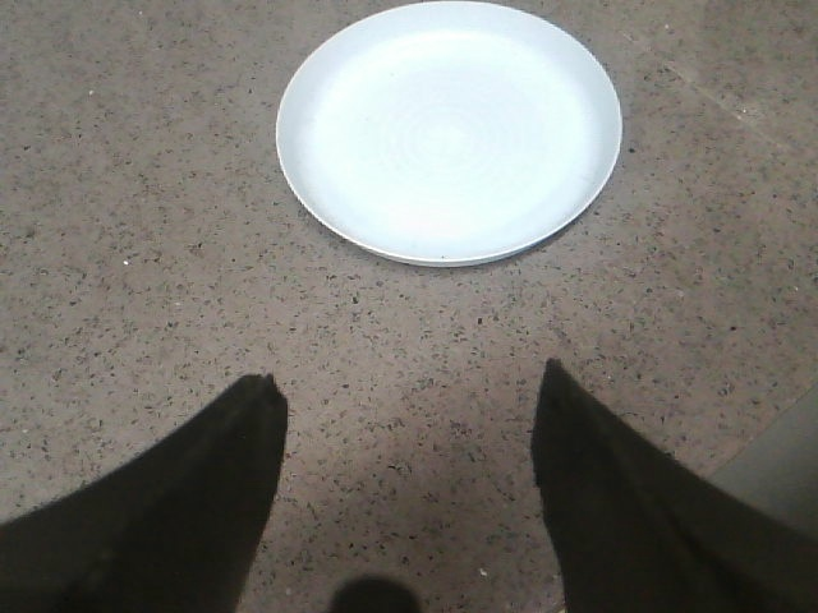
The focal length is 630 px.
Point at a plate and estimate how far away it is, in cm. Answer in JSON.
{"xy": [450, 130], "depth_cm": 35.5}
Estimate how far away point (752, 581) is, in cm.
6.2
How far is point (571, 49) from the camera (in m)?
0.359
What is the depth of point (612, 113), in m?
0.335
